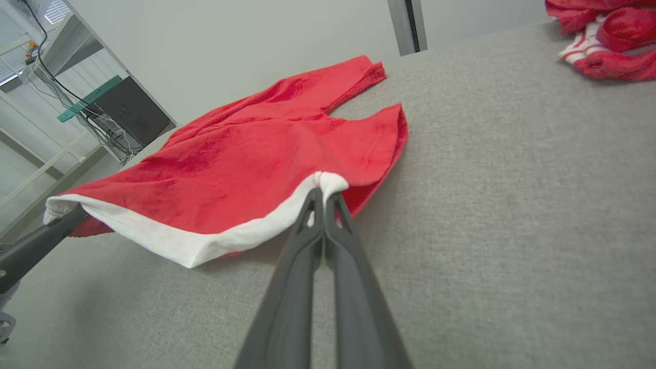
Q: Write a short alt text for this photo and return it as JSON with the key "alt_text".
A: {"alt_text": "Dark gripper jaws pinching the white edge of a red cloth over a grey surface"}
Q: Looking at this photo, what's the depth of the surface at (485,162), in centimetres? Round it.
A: about 16 centimetres
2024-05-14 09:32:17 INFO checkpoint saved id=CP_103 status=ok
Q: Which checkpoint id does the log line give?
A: The log line gives the checkpoint id CP_103.
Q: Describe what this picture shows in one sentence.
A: Two dark grippers hold a red cloth with a white edge above a grey surface, with more red and white fabric lying at the top right.
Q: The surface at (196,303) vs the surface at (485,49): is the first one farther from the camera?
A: no
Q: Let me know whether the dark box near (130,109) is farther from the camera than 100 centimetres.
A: yes
